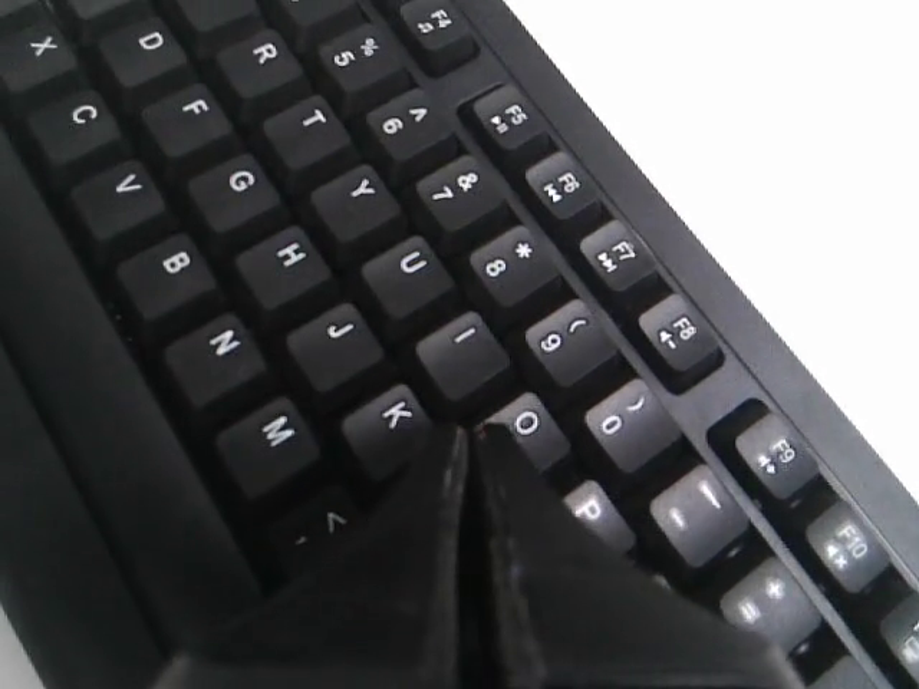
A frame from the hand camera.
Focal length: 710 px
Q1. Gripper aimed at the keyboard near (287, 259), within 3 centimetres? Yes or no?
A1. No

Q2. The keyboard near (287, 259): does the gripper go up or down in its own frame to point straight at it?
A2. up

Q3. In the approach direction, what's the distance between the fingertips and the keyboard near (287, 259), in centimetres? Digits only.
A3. 3.1

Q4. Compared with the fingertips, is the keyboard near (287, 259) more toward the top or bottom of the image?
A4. Top

